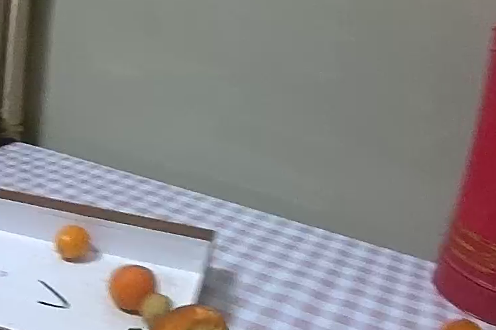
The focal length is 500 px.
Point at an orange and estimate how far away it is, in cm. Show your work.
Position in the image: (132, 283)
Edge pixels: (116, 304), (145, 267)
Size in pixels = √((145 - 116)² + (304 - 267)²) = 47 px
Physical size ≈ 3.7 cm
Distance from the camera = focal length × physical size / size in pixels = 500 × 3.7 / 47 = 39.4 cm
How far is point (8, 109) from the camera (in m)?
0.82
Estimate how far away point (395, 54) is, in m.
0.56
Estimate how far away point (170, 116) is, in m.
0.74
